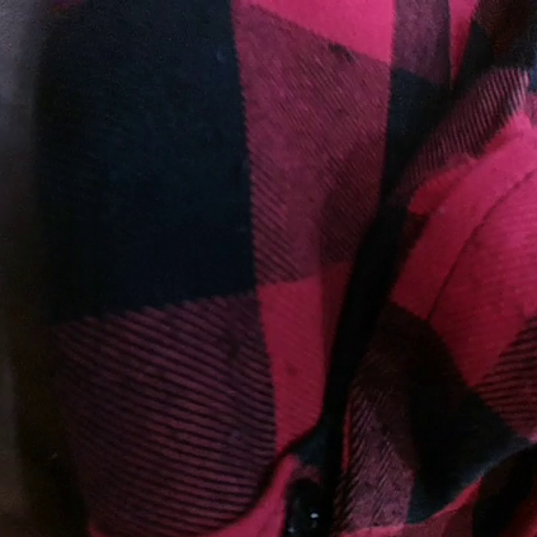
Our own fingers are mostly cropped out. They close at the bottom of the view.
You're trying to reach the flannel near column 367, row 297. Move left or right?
right

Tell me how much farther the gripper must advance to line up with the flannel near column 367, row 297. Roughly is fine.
9 millimeters

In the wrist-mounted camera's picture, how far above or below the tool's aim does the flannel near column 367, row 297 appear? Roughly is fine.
up by 57 millimeters

